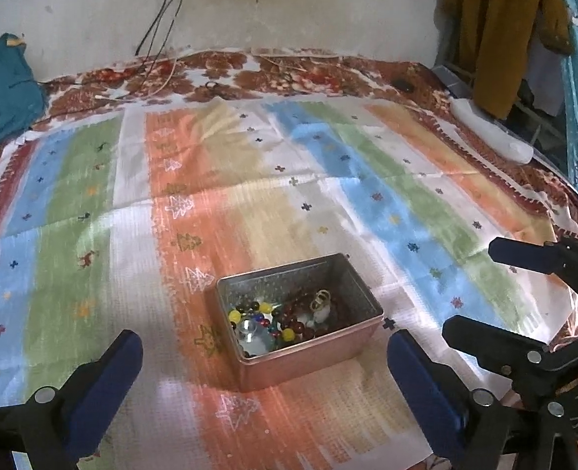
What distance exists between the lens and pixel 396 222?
48.8 centimetres

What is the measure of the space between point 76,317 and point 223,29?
3.456 ft

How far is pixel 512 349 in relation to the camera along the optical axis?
0.310 ft

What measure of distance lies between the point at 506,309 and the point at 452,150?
57.8cm

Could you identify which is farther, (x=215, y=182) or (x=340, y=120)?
(x=340, y=120)

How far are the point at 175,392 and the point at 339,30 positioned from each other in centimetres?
131.1

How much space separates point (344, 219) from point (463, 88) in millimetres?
1155

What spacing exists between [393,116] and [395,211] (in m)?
0.52

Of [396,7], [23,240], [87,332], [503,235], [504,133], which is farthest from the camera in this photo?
[396,7]

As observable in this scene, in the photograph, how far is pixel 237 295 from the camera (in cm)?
30.1

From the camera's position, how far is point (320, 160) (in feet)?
1.93

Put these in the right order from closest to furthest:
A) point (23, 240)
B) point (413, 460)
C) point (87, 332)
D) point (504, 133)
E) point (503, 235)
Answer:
point (413, 460) < point (87, 332) < point (23, 240) < point (503, 235) < point (504, 133)

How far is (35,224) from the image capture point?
359 millimetres

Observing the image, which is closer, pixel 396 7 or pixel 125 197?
pixel 125 197

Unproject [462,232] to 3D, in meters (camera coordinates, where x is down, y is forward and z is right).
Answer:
(-0.009, 0.502, 0.325)

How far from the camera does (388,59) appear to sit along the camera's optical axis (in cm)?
118.4

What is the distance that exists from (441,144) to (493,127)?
1.144 ft

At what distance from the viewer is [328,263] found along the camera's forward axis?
1.069ft

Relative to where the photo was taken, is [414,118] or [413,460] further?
[414,118]

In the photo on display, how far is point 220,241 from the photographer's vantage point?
40.3 cm

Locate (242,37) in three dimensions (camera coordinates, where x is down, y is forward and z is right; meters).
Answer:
(-0.738, 0.948, -0.157)

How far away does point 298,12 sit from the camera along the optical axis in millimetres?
937

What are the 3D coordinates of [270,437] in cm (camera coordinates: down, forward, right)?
(17.4, 22.0, -1.3)
